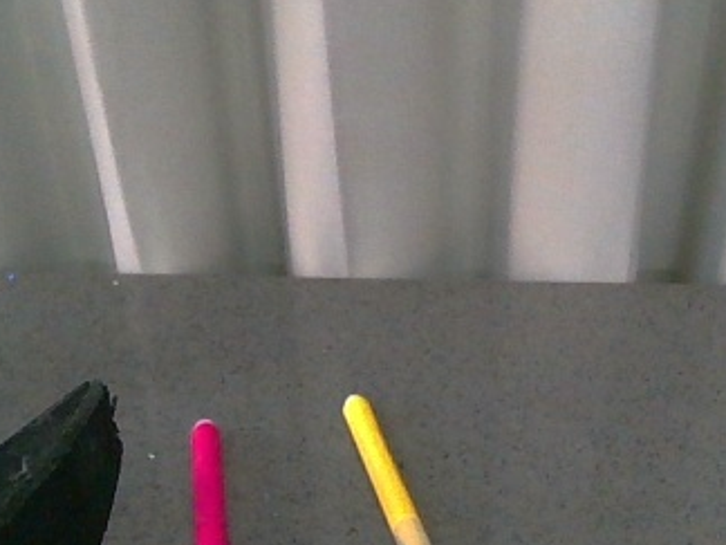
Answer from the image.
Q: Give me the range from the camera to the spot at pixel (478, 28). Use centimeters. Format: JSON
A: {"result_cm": 59.7}
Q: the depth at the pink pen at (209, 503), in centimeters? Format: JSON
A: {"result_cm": 46.6}
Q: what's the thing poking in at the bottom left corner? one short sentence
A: It's a black, rough-edged tip that looks like one of the gripper's fingers.
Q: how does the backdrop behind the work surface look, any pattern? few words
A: vertical folds with lighter stripes
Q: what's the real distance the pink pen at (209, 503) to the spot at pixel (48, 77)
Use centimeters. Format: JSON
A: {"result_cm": 35.3}
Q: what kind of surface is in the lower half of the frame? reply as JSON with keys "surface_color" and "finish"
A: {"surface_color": "dark grey", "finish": "speckled"}
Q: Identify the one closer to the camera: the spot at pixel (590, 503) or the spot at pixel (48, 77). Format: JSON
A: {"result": "spot at pixel (590, 503)"}
